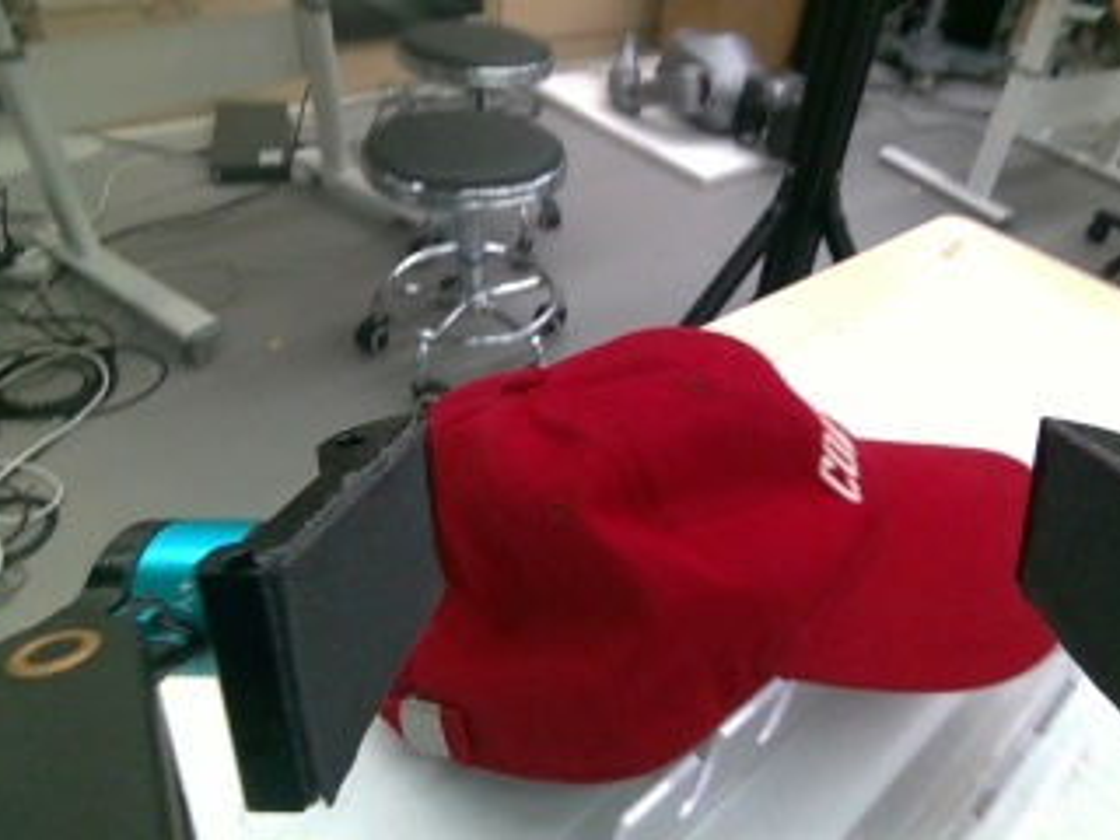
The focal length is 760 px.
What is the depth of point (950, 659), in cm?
25.0
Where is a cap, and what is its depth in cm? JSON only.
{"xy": [698, 551], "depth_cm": 22.4}
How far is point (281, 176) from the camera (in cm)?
190.8
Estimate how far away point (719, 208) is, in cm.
211.9
